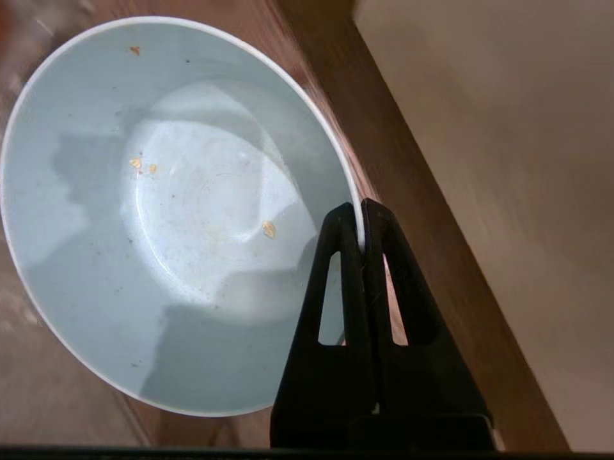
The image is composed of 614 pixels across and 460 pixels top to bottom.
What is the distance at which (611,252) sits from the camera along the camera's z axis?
0.258 metres

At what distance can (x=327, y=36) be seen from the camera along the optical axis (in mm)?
600

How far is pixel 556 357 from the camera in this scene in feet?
1.335

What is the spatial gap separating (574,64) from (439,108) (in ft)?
0.573

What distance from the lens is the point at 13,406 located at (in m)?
0.557

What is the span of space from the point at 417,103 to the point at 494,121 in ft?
0.423

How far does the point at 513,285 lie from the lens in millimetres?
421

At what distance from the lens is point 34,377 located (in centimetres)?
56.0

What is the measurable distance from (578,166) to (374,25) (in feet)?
0.883

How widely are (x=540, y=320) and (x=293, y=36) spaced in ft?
1.613

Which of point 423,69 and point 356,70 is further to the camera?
point 356,70

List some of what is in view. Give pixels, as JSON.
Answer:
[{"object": "dish", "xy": [170, 216]}]

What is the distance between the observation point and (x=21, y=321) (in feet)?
1.846

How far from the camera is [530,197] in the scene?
31.7 centimetres

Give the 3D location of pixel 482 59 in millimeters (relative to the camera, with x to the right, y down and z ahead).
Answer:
(124, -120, 283)

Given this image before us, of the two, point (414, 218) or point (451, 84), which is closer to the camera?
point (451, 84)

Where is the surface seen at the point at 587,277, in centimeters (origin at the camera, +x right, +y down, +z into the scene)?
(21.0, 3.6, 29.6)

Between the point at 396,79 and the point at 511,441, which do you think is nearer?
the point at 396,79
